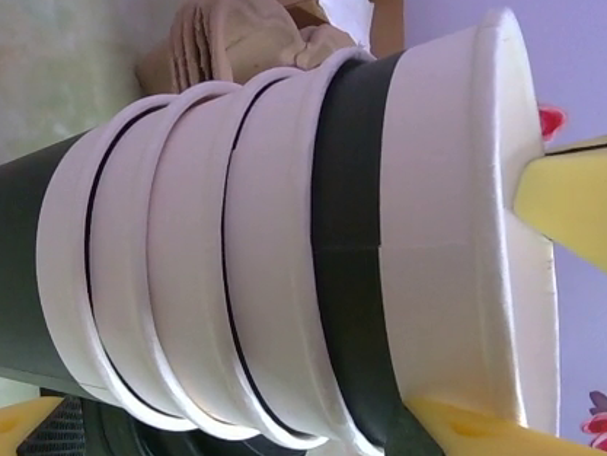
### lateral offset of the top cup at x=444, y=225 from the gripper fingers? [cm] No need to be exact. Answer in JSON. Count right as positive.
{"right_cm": 3}

